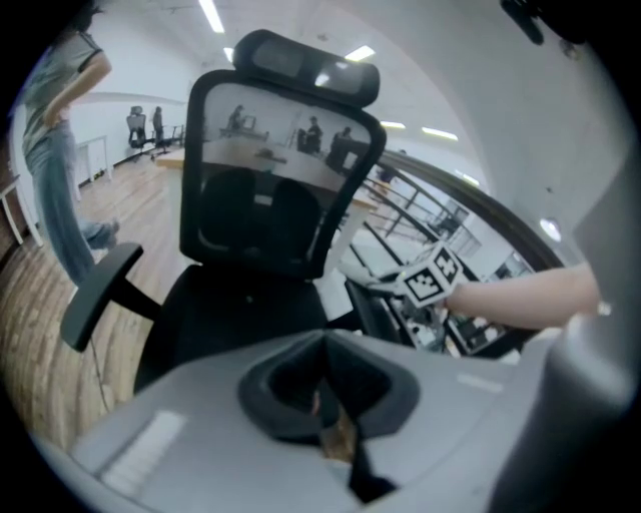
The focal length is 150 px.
> What's the range from the camera to the backrest at (271, 180)?
[a] 0.33 m [b] 0.19 m
[a]
> Is it the point at (389, 150) or the point at (216, 164) that's farther from the camera?
[a] the point at (216, 164) [b] the point at (389, 150)
[b]
> Which is further into the scene, the point at (418, 235) or the point at (212, 227)?
[a] the point at (212, 227) [b] the point at (418, 235)
[b]
> If I'm looking through this camera, how far away is the point at (292, 199)?
[a] 0.37 m [b] 0.75 m [c] 0.18 m [d] 1.55 m
[a]
